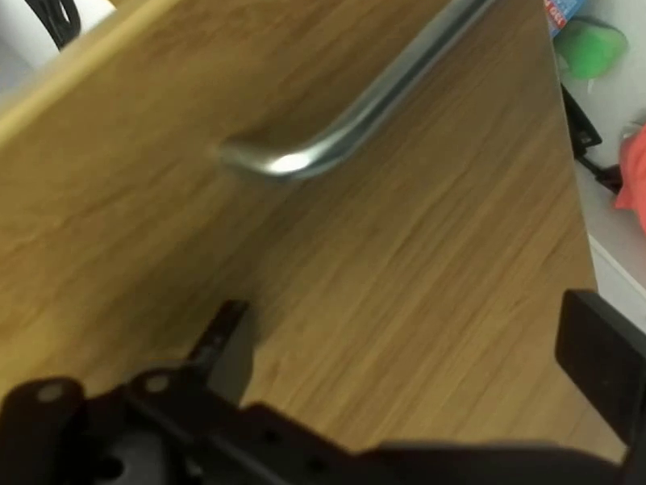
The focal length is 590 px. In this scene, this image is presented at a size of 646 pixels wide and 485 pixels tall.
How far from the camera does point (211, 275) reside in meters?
0.144

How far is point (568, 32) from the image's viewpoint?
76.3 cm

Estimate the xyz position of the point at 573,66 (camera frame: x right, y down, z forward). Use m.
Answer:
(0.313, -0.221, 0.766)

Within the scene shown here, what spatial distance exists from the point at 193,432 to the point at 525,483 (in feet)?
0.172

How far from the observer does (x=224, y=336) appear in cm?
12.8

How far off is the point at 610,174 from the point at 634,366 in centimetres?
86.8

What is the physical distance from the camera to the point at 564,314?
6.36 inches

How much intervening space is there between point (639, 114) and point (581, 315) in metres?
0.785

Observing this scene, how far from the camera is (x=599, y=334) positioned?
0.143m

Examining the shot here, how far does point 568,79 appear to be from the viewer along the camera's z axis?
0.852m

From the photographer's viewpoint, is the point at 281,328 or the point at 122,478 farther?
the point at 281,328

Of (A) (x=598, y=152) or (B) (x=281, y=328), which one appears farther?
(A) (x=598, y=152)

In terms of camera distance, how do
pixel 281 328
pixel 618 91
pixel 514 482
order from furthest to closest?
pixel 618 91
pixel 281 328
pixel 514 482

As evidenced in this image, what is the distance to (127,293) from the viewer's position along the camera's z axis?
0.431ft

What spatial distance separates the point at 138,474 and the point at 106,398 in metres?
0.016

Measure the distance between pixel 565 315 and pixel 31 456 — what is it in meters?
0.131

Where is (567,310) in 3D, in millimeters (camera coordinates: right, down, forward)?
(63, 18, 159)

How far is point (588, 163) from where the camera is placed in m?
0.928

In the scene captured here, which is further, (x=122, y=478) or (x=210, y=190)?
(x=210, y=190)

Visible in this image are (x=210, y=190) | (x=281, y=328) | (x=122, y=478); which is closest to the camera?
(x=122, y=478)

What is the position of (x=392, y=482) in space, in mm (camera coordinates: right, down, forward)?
(9, 31, 78)

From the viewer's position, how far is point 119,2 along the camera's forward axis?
1.348 feet
